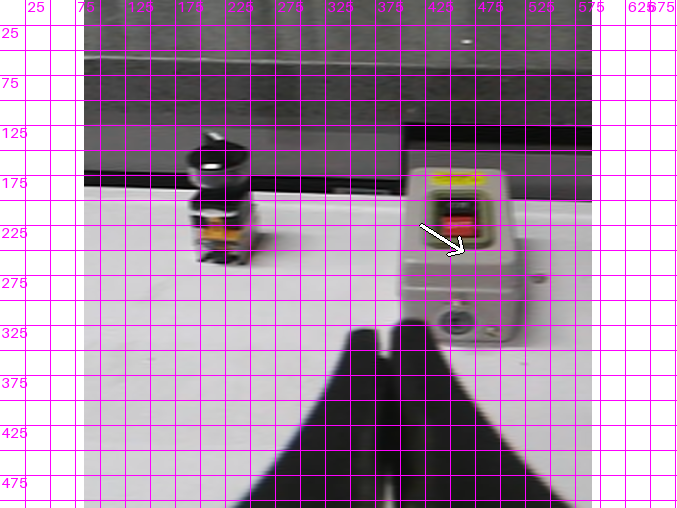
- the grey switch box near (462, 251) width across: 0.057 m.
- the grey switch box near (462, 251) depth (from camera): 0.384 m.
